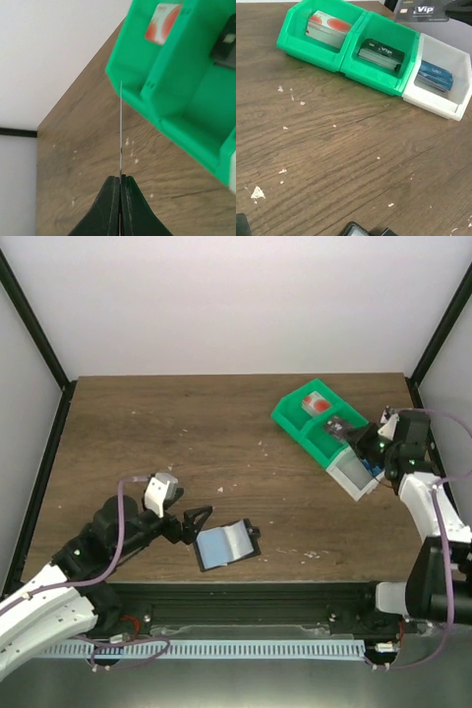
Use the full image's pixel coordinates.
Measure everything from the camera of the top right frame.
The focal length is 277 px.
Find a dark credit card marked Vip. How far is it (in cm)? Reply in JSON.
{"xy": [424, 10], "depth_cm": 42.6}
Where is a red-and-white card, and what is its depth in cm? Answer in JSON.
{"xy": [329, 25], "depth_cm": 57.4}
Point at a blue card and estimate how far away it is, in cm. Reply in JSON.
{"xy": [435, 75], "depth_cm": 60.4}
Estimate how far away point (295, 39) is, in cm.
48.8
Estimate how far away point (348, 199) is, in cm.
35.5
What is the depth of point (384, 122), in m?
0.481
